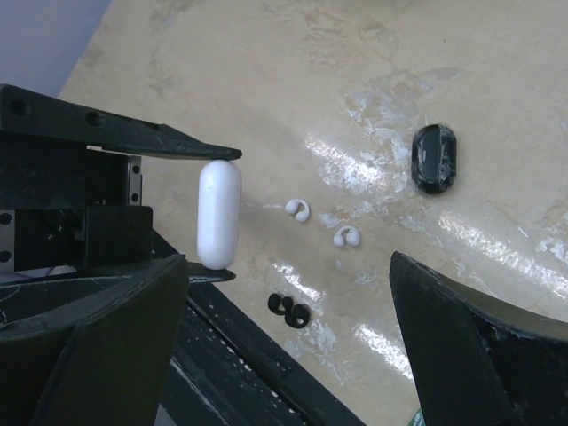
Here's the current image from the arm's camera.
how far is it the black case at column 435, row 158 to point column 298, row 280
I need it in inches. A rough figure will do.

7 inches

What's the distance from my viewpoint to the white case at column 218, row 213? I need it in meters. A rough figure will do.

0.20 meters

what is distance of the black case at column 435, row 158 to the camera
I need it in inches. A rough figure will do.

12 inches

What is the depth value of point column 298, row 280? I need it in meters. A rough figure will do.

0.37 meters

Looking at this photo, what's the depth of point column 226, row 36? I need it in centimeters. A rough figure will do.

47 centimeters

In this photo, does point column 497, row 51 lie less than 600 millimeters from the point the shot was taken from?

yes

